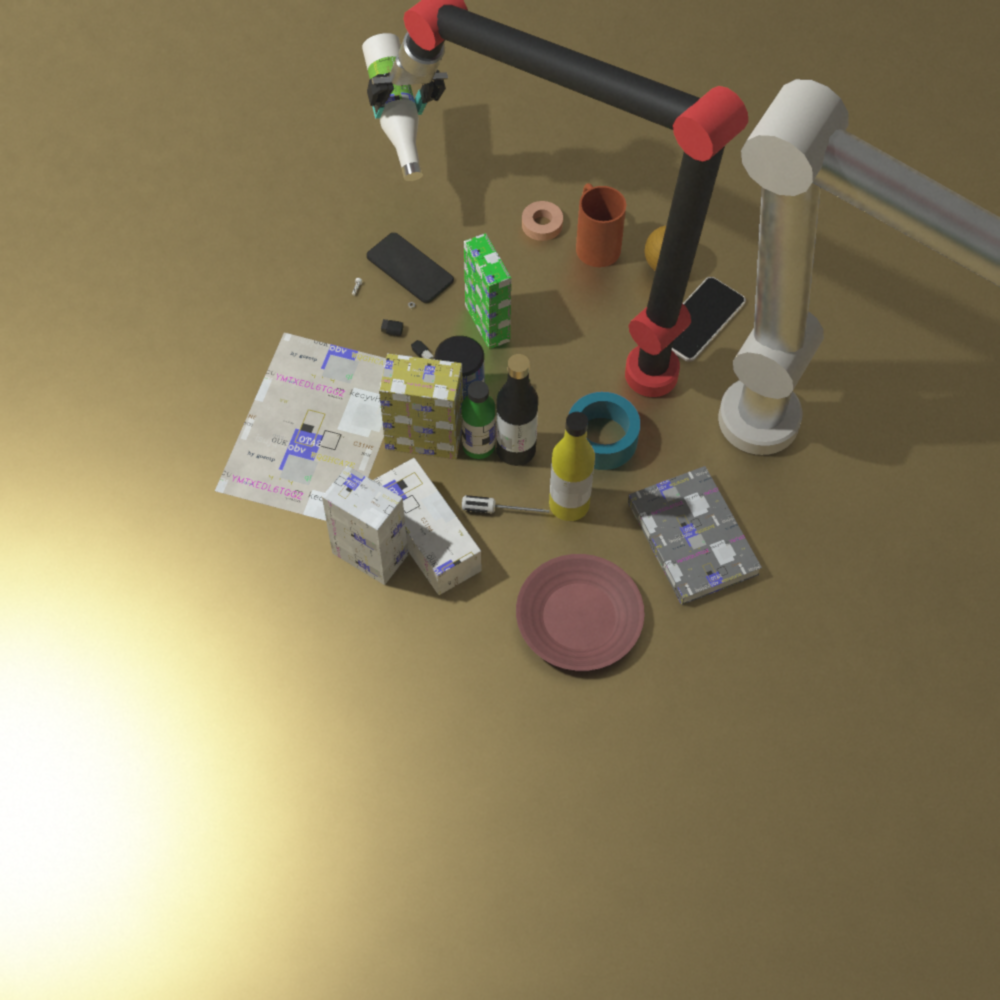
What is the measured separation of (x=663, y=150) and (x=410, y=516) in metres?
0.843

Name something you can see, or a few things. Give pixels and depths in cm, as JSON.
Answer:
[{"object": "plug", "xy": [392, 327], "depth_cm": 249.5}, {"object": "plate", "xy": [580, 612], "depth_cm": 227.5}]

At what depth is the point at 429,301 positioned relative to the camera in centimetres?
253.4

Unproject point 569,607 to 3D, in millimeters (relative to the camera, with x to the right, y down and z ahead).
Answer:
(99, 153, 2278)

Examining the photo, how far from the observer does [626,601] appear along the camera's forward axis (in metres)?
2.274

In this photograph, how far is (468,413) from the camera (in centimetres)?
230.5

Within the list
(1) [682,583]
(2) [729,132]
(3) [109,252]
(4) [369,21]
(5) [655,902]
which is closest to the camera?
(2) [729,132]

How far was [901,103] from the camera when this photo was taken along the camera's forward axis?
9.017 ft

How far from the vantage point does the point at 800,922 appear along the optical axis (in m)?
2.068

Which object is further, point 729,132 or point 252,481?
point 252,481

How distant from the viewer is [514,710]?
220.6cm

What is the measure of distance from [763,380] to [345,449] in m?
0.630

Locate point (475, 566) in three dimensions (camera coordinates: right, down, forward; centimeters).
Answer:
(-3.5, 9.5, 228.4)

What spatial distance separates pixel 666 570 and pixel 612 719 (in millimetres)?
238

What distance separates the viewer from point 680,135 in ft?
6.409

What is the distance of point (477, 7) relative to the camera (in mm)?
2852

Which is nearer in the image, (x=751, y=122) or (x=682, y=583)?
(x=682, y=583)

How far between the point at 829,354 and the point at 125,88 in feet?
4.203
